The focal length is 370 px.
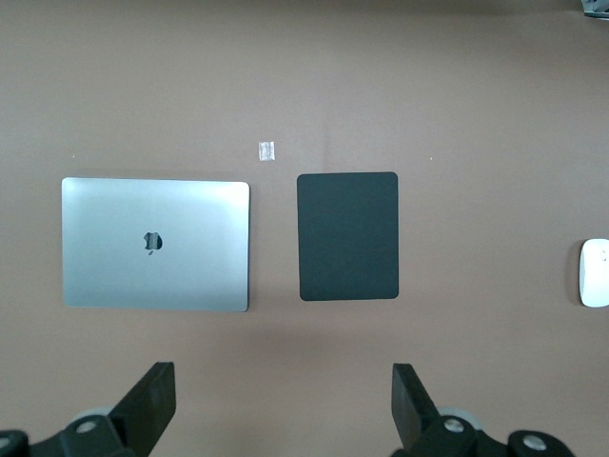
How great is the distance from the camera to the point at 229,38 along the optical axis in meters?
0.578

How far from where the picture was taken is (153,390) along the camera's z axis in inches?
5.15

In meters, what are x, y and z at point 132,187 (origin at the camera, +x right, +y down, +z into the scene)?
(-0.280, -0.073, 0.587)

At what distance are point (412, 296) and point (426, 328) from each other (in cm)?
6.0

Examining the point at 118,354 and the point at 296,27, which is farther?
the point at 118,354

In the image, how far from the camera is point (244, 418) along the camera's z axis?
24.46 inches

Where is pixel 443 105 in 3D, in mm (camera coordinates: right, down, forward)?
(217, -203, 583)

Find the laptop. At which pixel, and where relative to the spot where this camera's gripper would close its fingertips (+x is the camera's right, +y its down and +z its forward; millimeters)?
(154, 244), offset (-236, -44, 428)

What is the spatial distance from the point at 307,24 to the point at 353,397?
2.004 ft

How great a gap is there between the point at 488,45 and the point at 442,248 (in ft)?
1.081

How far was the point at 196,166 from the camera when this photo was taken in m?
0.592

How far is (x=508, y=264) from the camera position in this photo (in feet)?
1.972

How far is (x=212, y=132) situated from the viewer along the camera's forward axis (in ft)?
1.930

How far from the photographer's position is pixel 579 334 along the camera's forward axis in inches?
23.96

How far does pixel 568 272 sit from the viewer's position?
1.973ft

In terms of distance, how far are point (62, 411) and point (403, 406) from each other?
71.1cm

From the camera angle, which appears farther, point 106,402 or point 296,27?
point 106,402

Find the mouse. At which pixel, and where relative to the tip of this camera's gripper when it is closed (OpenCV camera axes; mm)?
(594, 272), offset (474, 3, 426)
